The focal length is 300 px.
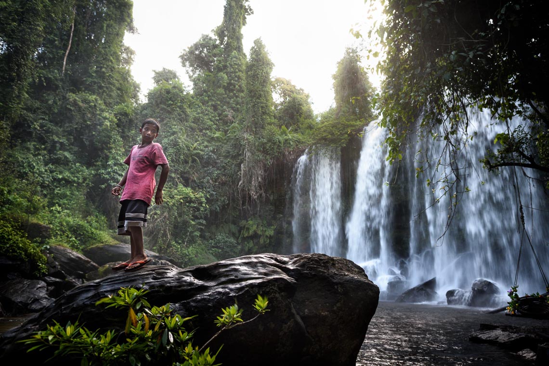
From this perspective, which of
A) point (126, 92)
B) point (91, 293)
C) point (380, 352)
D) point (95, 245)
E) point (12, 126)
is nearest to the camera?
point (91, 293)

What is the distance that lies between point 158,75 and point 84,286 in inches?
1118

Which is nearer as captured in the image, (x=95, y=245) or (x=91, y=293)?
(x=91, y=293)

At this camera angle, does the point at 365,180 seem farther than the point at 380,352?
Yes

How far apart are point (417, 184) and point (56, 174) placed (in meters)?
18.0

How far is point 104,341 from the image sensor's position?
1485 millimetres

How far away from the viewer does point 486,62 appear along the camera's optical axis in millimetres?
3875

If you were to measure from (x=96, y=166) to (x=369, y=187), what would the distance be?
1496 cm

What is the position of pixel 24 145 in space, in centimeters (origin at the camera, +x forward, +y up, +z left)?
(1486, 188, 1238)

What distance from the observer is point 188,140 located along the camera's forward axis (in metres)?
17.8

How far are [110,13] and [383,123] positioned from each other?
23.0 meters

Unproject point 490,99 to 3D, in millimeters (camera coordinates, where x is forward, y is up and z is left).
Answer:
(4191, 1163, -3022)

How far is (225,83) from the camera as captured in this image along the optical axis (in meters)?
22.2

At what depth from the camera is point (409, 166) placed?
15.0m

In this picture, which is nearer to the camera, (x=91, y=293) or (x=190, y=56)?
(x=91, y=293)

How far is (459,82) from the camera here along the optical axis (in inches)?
163

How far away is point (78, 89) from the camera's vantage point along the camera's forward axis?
1853cm

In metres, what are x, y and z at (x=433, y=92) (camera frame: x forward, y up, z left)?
(4.18, 1.27, -2.21)

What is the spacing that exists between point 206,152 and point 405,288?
12.8 meters

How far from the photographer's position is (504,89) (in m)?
4.11

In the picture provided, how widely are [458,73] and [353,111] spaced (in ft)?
55.6

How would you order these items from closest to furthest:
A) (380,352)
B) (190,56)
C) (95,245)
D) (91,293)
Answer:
1. (91,293)
2. (380,352)
3. (95,245)
4. (190,56)

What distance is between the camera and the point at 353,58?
20.1 meters
